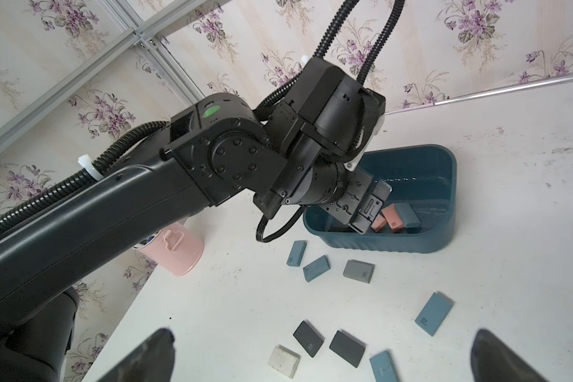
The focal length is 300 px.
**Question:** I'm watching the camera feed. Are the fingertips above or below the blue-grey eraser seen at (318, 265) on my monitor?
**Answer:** Below.

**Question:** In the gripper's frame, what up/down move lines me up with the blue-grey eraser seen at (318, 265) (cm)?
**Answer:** 26.3 centimeters down.

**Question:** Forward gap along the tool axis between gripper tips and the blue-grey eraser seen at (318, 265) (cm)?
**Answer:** 32.7 centimeters.

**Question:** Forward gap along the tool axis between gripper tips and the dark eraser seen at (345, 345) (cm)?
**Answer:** 20.4 centimeters.

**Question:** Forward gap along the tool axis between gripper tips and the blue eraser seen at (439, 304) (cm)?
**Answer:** 21.0 centimeters.

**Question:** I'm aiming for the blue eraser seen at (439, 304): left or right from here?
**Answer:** Right.

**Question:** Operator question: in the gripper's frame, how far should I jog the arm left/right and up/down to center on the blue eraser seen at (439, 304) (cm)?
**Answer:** 15.4 centimeters to the right / 21.7 centimeters down.

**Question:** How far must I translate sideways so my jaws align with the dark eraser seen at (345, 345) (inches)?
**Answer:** 1.4 inches to the right.

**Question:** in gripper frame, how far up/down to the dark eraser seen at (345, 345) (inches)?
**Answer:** 11.1 inches down.

